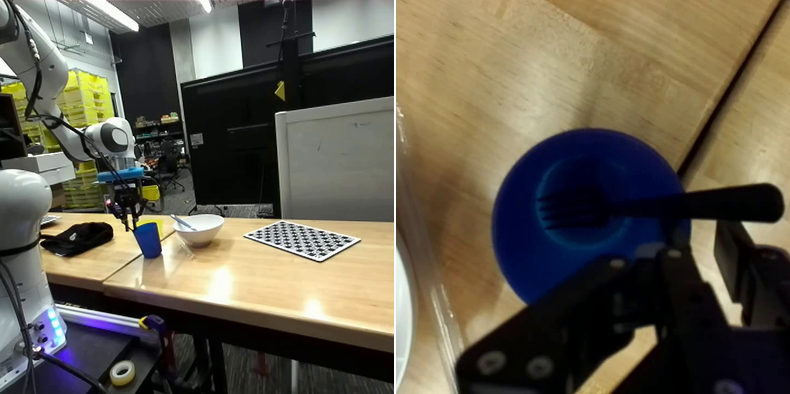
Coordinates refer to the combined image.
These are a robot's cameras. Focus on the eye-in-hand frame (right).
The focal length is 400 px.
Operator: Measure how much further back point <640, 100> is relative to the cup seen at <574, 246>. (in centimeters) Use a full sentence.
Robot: Relative to the camera, point <640, 100> is deeper than the cup seen at <574, 246> by 7.7 cm.
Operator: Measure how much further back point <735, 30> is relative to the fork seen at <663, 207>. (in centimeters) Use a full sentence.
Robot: Relative to the camera, point <735, 30> is deeper than the fork seen at <663, 207> by 8.5 cm.
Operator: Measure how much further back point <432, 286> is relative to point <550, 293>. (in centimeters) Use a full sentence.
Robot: Relative to the camera, point <432, 286> is deeper than point <550, 293> by 16.9 cm.
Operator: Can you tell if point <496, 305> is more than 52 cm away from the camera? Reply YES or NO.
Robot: NO
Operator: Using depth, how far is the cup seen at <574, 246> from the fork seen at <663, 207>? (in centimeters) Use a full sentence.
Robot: As the crow flies, the cup seen at <574, 246> to the fork seen at <663, 207> is 4.4 cm.
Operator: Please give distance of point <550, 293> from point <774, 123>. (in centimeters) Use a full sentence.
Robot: Point <774, 123> lies at a distance from point <550, 293> of about 20.3 cm.
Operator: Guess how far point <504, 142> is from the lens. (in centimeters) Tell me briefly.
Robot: Along the camera's viewing axis, point <504, 142> is 26.5 cm out.
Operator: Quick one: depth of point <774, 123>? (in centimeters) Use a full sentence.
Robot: From where the picture was taken, point <774, 123> is about 24.8 cm away.
